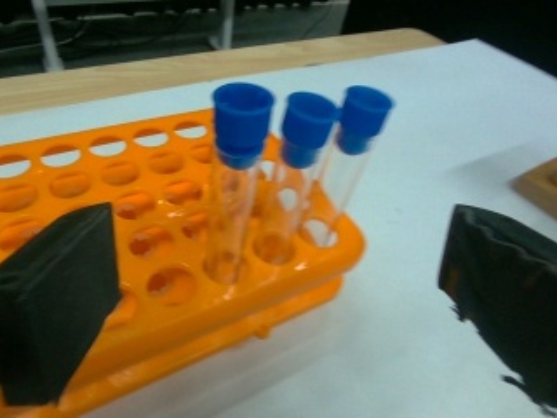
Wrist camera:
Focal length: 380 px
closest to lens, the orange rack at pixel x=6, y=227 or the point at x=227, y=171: point at x=227, y=171
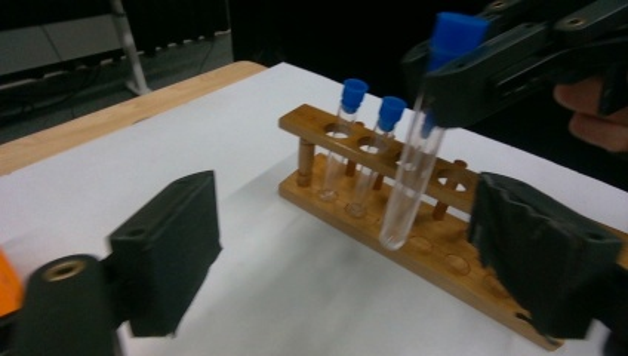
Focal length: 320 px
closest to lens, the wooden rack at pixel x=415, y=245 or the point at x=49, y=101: wooden rack at pixel x=415, y=245
